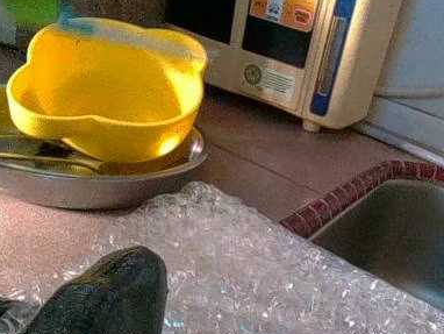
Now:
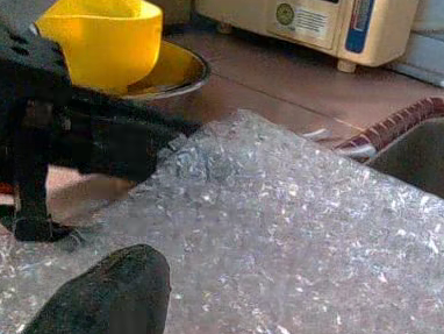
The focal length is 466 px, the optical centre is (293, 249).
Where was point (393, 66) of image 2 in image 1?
[356, 127]
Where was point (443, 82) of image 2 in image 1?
[403, 144]
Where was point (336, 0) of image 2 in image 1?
[302, 65]
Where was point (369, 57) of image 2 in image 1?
[332, 120]
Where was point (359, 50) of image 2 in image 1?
[323, 113]
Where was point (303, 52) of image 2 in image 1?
[270, 111]
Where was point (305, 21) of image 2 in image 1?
[272, 82]
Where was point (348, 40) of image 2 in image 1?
[312, 103]
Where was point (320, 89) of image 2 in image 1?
[283, 148]
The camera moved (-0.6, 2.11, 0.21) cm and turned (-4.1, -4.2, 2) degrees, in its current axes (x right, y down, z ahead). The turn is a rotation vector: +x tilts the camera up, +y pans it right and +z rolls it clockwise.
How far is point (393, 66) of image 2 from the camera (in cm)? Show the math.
Same point in image 1: (356, 127)
Lens distortion: small
With the camera's turn undone = (356, 127) rotated by (4.1, 4.2, -2) degrees = (388, 86)
Disparity in y = 86 - 66 = 20 px
Pixels from centre = 86 - 249 = -163 px
Depth = (focal length · move down - pixels from centre · move ahead) / disparity = (466 · 2.11 - (-163) · 0.21) / 20 = (983.26 - (-34.23)) / 20 = 1017.49 / 20 = 50.9 cm
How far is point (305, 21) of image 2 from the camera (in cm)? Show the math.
Same point in image 1: (272, 82)
Lens distortion: small
With the camera's turn undone = (272, 82) rotated by (4.1, 4.2, -2) degrees = (300, 44)
Disparity in y = 44 - 21 = 23 px
Pixels from centre = 44 - 249 = -205 px
Depth = (focal length · move down - pixels from centre · move ahead) / disparity = (466 · 2.11 - (-205) · 0.21) / 23 = (983.26 - (-43.05)) / 23 = 1026.31 / 23 = 44.6 cm
